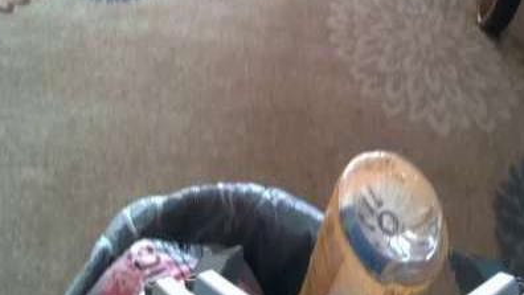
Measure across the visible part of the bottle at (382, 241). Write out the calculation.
True size ≈ 5.9 cm
Edges: (323, 222), (443, 261)
Size in the image = √((443 − 323)² + (261 − 222)²) = 126 px
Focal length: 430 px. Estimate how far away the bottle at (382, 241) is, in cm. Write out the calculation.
Depth = focal length × true size / size in the image = 430 × 5.9 / 126 = 20.1 cm
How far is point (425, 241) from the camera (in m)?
0.197
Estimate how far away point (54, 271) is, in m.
0.569
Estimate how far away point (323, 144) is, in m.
0.752
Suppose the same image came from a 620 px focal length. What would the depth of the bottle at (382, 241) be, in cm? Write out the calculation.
Depth = focal length × true size / size in the image = 620 × 5.9 / 126 = 29.0 cm
